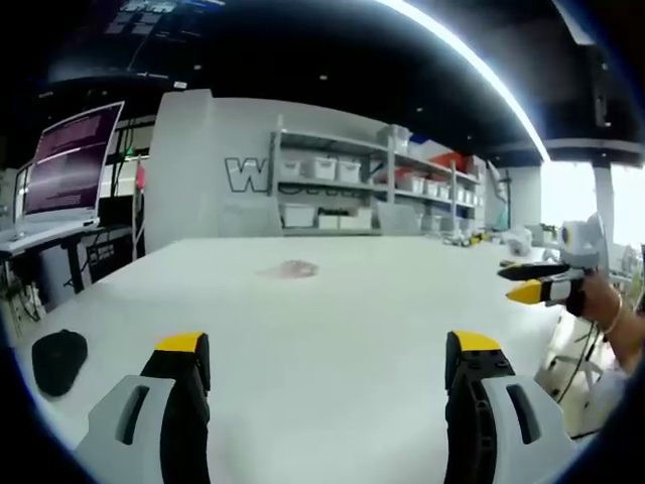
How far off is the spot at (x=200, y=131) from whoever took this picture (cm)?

250.5 cm

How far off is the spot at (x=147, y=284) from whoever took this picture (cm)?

31.1 cm

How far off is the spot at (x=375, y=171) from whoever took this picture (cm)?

392.4 cm

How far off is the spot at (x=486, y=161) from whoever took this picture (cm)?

482.7 cm

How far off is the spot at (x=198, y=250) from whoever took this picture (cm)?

70.5 cm

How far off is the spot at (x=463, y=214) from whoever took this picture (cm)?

456.4 cm

